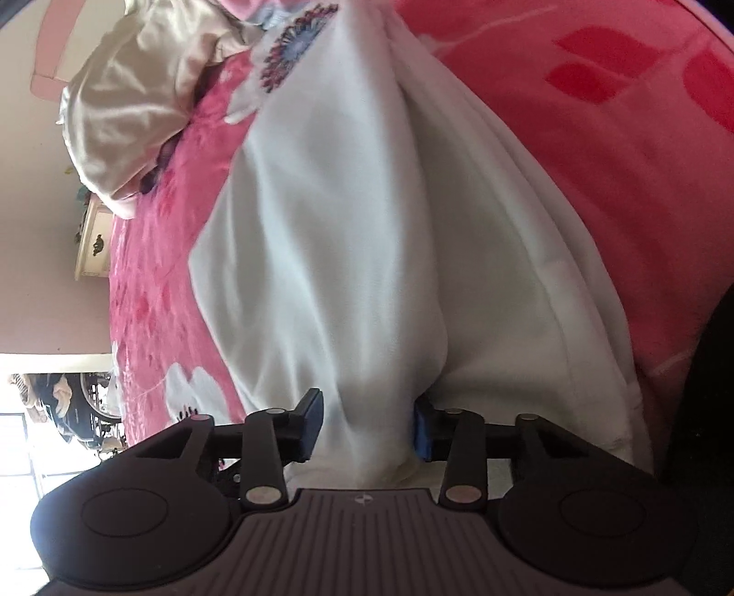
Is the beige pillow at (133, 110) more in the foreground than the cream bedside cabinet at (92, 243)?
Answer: Yes
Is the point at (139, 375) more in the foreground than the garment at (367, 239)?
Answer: No
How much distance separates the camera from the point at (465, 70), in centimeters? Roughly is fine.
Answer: Roughly 15 cm
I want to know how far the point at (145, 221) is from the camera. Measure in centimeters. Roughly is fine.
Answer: Roughly 54 cm
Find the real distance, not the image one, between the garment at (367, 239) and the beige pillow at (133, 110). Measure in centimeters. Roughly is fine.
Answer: Roughly 51 cm
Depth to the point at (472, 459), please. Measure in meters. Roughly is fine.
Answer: Roughly 0.07 m
